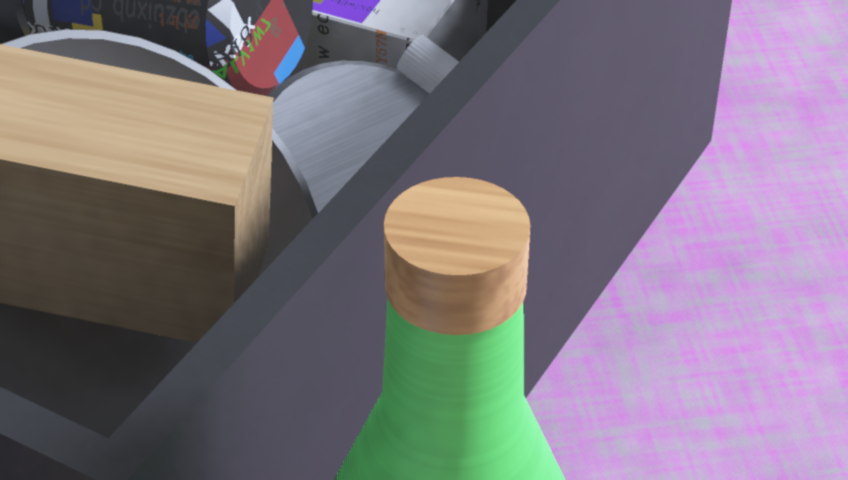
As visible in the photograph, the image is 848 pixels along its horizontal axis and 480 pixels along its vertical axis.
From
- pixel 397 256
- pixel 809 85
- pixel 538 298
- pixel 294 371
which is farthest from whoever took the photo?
pixel 809 85

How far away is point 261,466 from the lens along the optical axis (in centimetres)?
45.5

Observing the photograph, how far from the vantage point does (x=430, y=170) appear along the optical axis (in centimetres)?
48.7

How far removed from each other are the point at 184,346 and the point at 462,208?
0.238 m

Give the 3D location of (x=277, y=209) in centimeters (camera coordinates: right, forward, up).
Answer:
(-5.0, 60.3, 1.0)

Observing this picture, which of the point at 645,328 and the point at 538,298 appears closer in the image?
the point at 538,298

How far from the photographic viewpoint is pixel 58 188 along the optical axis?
49.6cm

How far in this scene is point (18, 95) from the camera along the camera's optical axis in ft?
1.668

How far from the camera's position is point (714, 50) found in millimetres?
704

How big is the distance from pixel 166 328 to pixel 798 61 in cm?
37.3

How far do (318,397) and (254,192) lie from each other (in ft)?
0.243

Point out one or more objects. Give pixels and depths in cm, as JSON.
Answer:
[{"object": "cap", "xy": [426, 63], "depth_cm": 64.5}]

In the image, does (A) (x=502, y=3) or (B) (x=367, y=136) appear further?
(A) (x=502, y=3)

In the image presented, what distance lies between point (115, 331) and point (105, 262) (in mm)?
63

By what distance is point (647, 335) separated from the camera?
0.669 m

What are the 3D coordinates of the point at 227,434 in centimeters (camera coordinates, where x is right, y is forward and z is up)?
(-4.8, 43.1, -4.7)

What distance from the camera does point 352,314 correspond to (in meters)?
0.473

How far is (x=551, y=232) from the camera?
0.600 meters
